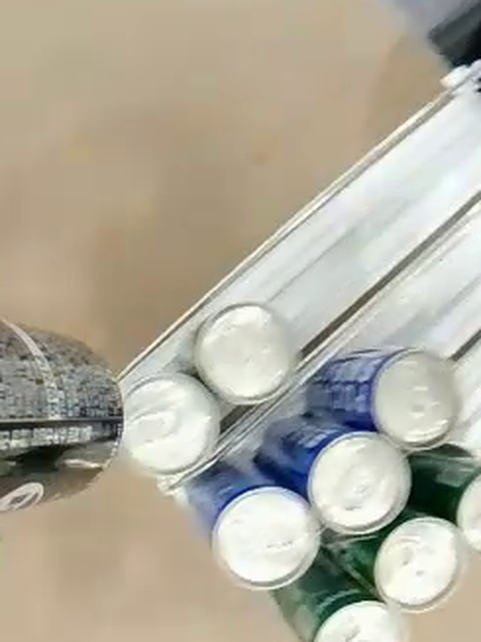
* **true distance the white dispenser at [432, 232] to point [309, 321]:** 0.12 metres
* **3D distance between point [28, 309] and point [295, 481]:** 0.22 metres
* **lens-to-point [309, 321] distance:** 0.48 metres
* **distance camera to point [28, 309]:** 0.46 metres
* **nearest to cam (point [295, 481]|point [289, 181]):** point [295, 481]
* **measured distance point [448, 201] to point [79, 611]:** 0.40 metres
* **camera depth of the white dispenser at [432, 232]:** 0.51 metres
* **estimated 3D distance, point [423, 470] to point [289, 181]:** 0.22 metres
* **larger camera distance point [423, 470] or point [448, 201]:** point [448, 201]
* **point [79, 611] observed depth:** 0.45 metres
